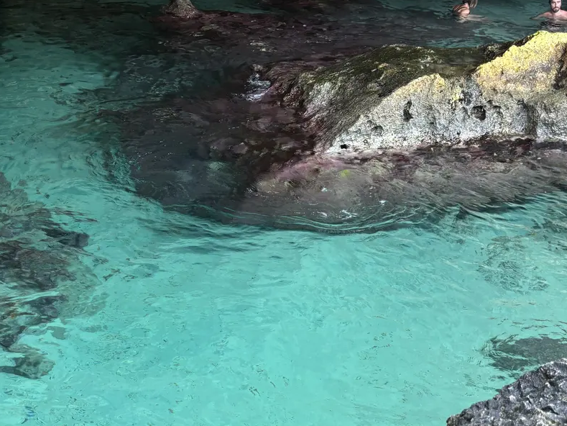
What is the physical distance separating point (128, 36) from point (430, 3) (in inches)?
174

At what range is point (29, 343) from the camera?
4.35 meters

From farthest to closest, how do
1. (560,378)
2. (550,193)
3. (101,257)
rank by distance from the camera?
(550,193), (101,257), (560,378)

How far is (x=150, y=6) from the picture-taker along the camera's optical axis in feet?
33.1

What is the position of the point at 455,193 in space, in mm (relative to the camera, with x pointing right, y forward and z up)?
(1324, 6032, 147)

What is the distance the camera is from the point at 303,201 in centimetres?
579

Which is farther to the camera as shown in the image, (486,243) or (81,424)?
(486,243)

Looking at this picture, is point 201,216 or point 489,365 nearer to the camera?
point 489,365

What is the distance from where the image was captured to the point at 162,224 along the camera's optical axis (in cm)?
554

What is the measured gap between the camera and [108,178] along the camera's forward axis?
6085 mm

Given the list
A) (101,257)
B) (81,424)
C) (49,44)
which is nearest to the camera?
(81,424)

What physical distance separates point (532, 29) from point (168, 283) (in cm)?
697

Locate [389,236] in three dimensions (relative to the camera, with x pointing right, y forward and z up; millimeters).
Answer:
(755, 5529, -168)

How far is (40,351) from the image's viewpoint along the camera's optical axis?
4308mm

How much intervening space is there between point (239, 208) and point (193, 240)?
500 mm

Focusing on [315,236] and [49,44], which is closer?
[315,236]

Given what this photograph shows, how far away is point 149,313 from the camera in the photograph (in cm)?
467

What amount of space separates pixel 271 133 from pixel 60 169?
1.81 m

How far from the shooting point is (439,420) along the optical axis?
159 inches

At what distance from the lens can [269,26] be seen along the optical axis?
30.9 feet

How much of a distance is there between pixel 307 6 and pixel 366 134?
4.55 m

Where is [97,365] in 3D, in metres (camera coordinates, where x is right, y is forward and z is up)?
(-1.06, 4.26, -0.87)

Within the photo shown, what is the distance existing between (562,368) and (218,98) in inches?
216
